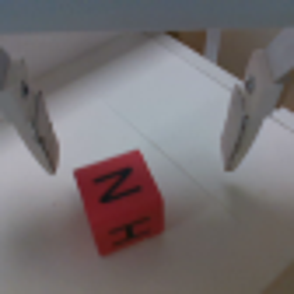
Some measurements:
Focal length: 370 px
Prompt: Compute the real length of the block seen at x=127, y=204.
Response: 4.2 cm

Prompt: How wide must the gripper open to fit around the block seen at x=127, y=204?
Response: 2.9 cm

